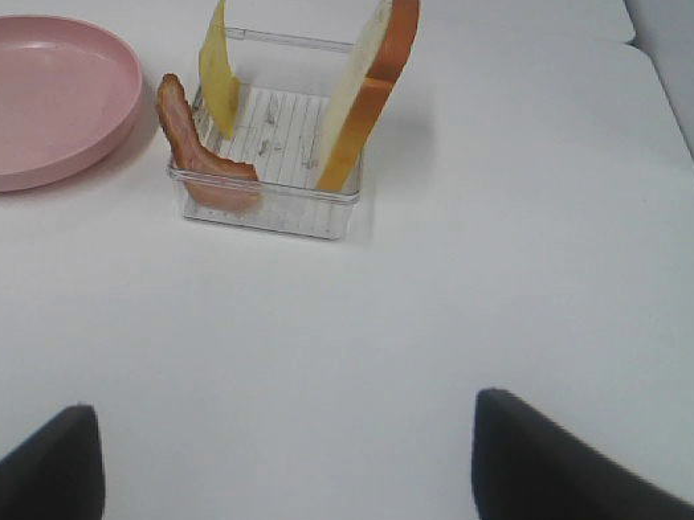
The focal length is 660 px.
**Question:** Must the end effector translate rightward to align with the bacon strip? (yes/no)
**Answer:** no

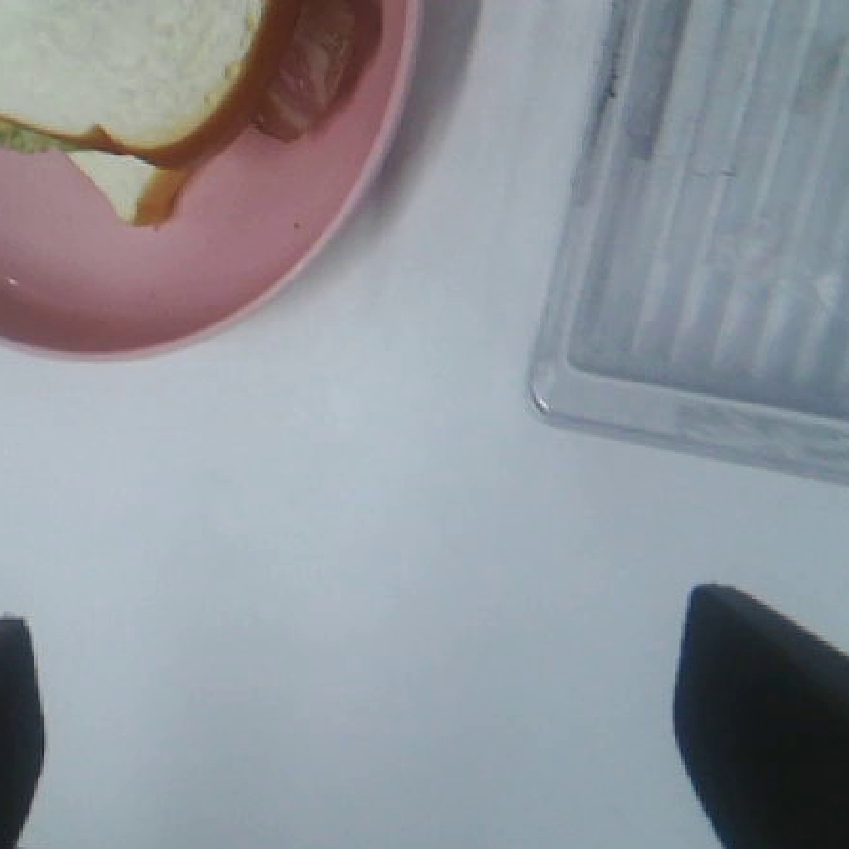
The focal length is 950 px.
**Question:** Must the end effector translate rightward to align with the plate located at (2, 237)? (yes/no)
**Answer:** no

